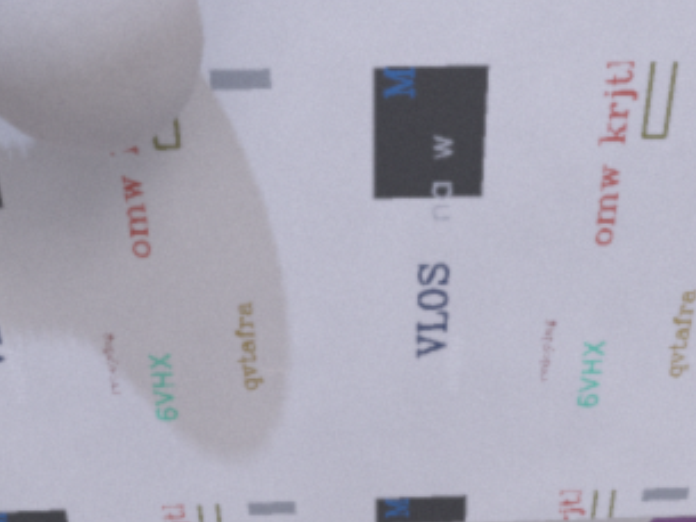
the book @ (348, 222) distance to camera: 10.8 centimeters
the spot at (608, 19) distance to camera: 10.2 centimeters
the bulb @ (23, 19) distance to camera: 7.5 centimeters
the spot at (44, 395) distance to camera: 11.3 centimeters
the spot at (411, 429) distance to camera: 11.6 centimeters
